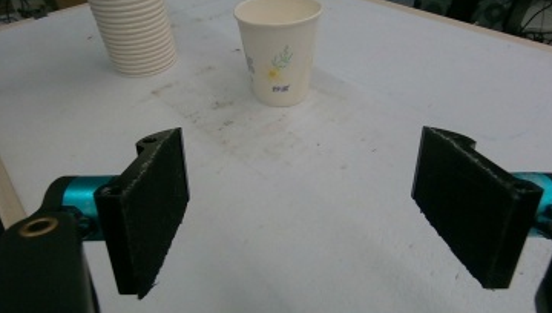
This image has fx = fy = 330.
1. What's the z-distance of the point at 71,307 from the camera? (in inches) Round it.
Its depth is about 2 in.
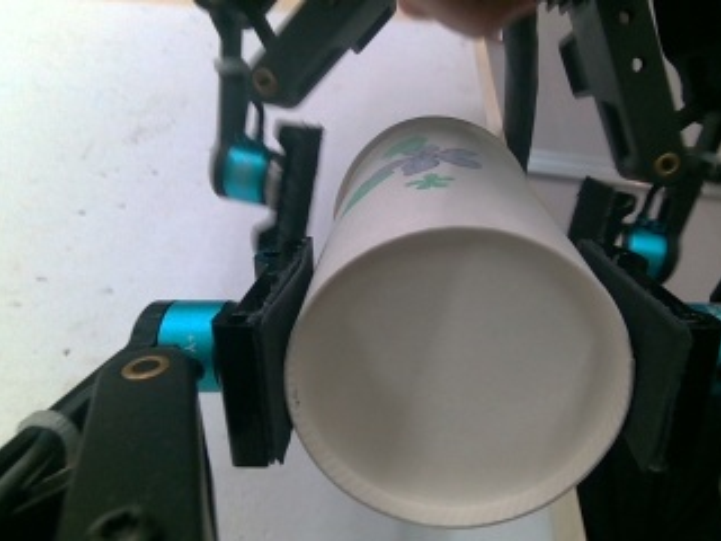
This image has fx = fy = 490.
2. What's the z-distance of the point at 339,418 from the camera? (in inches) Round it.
Its depth is about 3 in.
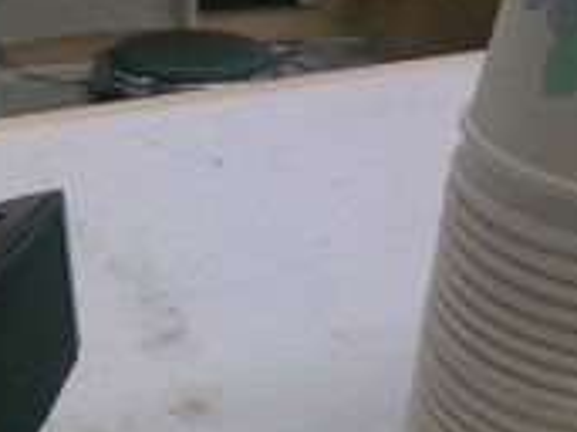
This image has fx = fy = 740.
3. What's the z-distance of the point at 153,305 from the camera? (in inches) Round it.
Its depth is about 11 in.
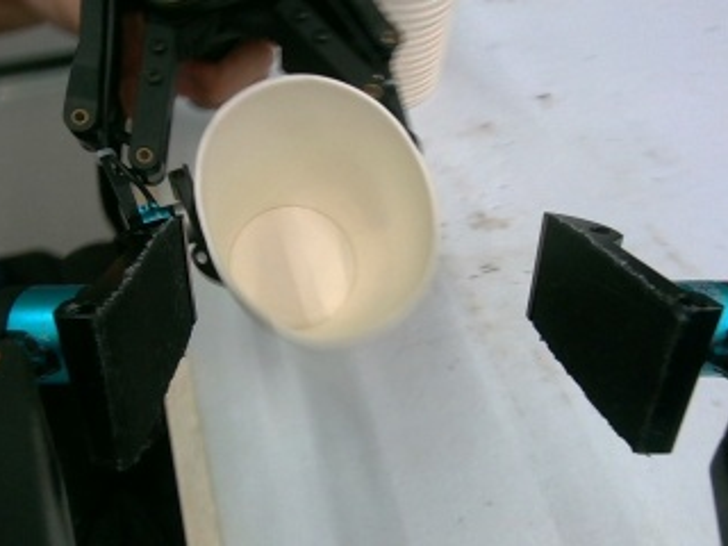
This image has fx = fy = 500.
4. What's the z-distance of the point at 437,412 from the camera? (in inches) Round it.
Its depth is about 9 in.
